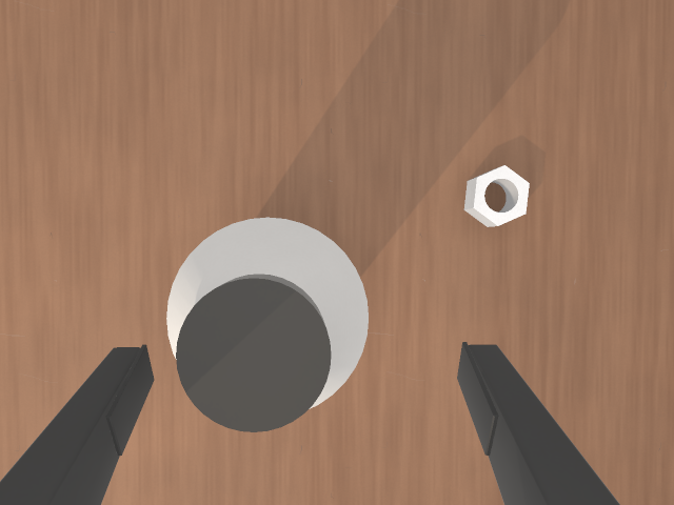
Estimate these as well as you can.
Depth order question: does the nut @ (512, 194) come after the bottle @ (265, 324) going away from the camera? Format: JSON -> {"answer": true}
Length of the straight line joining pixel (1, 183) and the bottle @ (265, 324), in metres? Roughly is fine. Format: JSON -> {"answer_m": 0.21}
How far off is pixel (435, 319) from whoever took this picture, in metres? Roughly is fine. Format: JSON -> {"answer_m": 0.25}
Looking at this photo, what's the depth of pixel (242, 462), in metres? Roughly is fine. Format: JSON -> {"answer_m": 0.24}
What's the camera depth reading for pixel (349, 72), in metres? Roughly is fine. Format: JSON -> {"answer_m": 0.25}
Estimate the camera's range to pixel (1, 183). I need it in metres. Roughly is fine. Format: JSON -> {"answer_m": 0.23}
